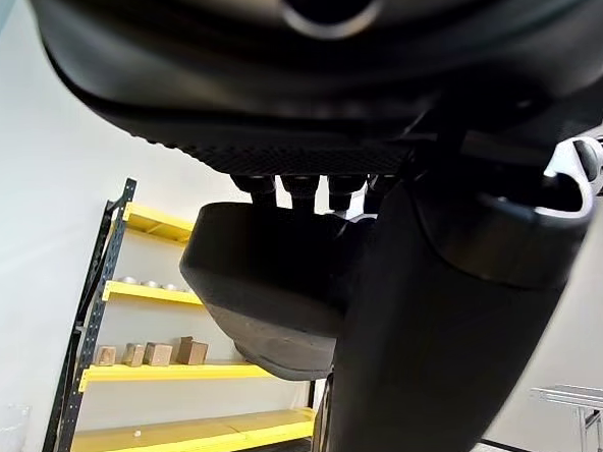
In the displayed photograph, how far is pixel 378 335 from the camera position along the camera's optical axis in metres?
0.067

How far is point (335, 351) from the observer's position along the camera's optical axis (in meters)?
0.092

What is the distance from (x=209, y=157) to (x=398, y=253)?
0.052m

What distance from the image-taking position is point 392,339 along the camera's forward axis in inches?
2.50

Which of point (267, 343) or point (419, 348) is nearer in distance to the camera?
point (419, 348)

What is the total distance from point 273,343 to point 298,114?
0.098 meters

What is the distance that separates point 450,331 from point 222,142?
0.062 m

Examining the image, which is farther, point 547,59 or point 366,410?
point 366,410

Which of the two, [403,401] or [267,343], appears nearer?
[403,401]

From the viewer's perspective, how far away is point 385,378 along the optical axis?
6.7 cm

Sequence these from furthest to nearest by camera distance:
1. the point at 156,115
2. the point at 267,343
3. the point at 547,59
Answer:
1. the point at 267,343
2. the point at 156,115
3. the point at 547,59

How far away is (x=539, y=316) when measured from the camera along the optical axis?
0.054 metres

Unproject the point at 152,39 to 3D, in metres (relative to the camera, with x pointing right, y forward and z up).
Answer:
(-0.024, 0.052, 0.030)

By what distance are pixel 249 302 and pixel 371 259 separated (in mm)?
57

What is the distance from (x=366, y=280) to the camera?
0.075 meters

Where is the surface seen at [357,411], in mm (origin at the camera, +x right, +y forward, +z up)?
(14, 74, -46)

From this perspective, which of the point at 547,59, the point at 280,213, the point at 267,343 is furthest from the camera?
the point at 267,343

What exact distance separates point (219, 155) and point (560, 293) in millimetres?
78

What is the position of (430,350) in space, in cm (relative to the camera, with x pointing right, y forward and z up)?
(2.6, 6.1, -2.6)

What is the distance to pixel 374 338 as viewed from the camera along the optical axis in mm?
68

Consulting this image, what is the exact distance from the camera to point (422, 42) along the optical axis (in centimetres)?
4.6

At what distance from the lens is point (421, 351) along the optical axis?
2.41 inches
